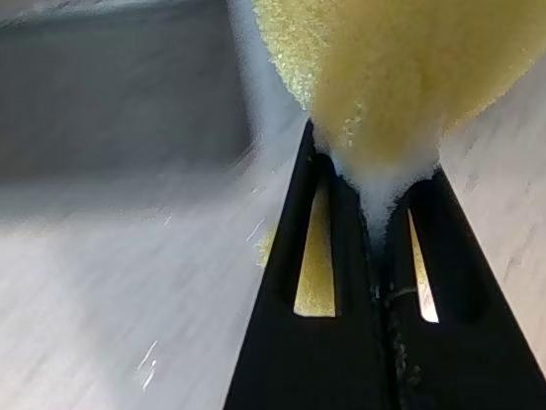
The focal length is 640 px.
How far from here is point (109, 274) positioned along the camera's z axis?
6.05 inches

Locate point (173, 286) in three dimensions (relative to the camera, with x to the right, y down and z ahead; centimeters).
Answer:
(-2.3, 1.9, 15.1)

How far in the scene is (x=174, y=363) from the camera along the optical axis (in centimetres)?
15.9

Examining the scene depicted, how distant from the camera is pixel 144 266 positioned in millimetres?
153

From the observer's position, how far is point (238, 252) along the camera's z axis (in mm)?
148

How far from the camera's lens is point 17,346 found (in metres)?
0.160

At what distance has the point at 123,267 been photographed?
0.506 ft

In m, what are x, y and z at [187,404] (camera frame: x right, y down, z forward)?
(-0.021, 0.050, 0.164)

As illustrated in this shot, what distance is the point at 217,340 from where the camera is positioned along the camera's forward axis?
0.155 metres

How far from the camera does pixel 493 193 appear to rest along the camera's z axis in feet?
0.437

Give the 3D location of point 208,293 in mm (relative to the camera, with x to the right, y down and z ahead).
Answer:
(-15, 21, 151)

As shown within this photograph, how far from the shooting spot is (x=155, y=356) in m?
0.158
